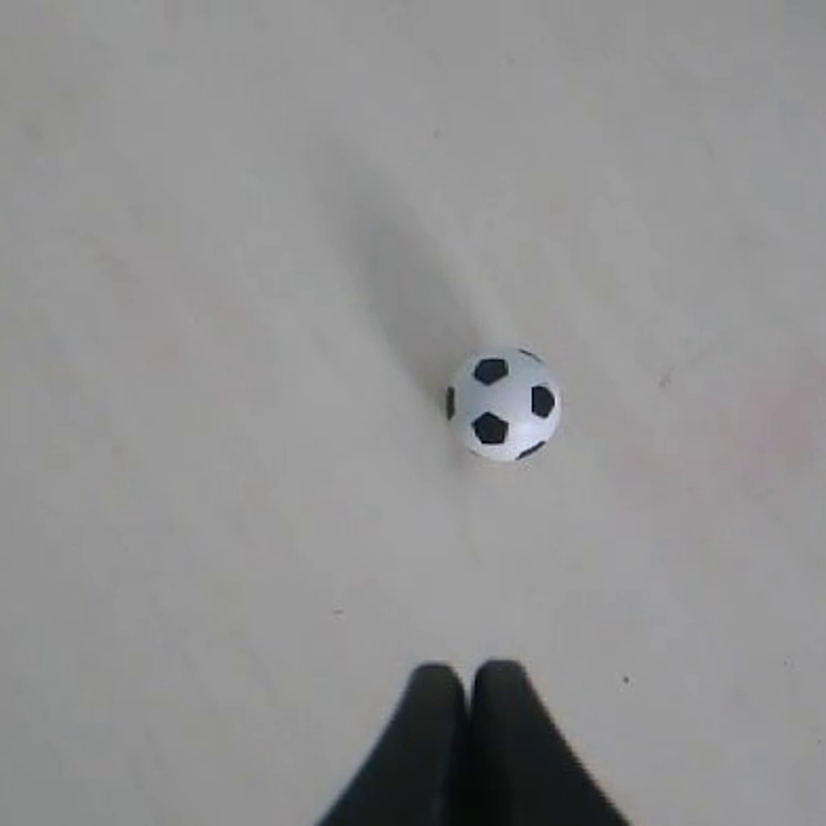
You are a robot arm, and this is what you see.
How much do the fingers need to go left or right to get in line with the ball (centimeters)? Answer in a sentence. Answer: The off-center distance of the ball from the gripper centerline is 1.0 cm to the right.
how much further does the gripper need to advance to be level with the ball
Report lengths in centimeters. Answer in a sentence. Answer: The along-axis distance from the fingertips to the ball works out to 19.0 cm.
